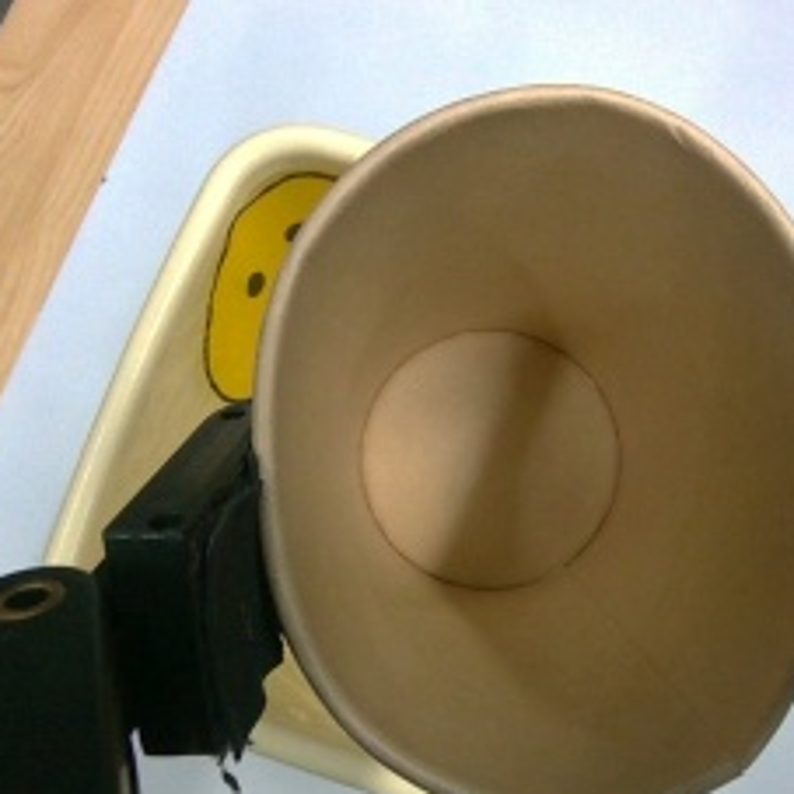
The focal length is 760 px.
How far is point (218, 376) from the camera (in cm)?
23.6
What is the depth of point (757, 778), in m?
0.32
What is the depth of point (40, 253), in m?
0.37
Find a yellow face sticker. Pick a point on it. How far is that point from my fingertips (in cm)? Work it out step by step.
Where the fingertips would meet: at (529, 470), depth ≈ 11.4 cm
Yellow face sticker: at (267, 222), depth ≈ 22.7 cm
Forward = object depth − fingertip depth = 22.7 − 11.4 = 11.3 cm
Right of the fingertips ≈ -6.9 cm
Down from the fingertips ≈ -6.7 cm
Total distance = √(forward² + right² + down²) = √(11.3² + (-6.9)² + (-6.7)²) = 14.8 cm
